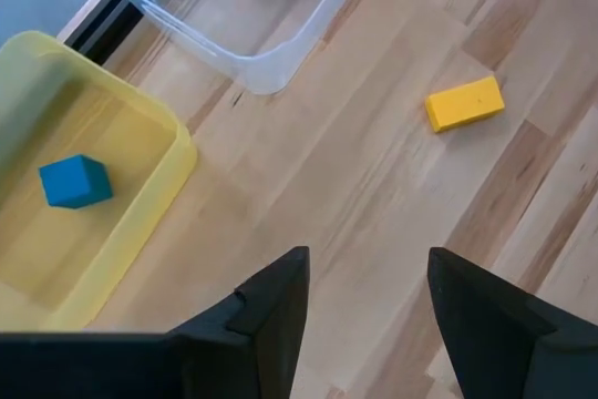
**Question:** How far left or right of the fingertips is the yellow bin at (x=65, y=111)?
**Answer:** 0.231 m to the left

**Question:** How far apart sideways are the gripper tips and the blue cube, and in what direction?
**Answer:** 0.199 m to the left

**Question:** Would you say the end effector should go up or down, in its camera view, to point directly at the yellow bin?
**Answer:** Up

